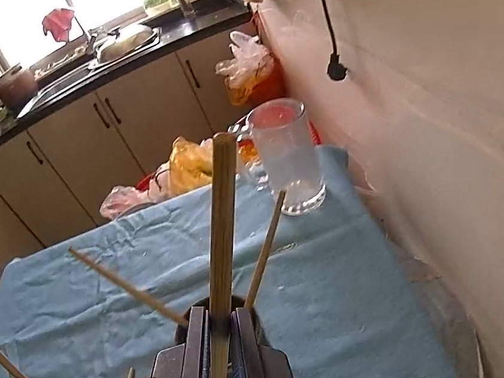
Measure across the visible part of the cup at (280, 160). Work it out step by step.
Actual size ≈ 16.8 cm
Opposite edges: (266, 102), (295, 215)
Apparent size = √((295 − 266)² + (215 − 102)²) = 117 px
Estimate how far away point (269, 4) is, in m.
0.920
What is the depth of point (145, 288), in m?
0.527
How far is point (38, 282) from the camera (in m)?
0.636
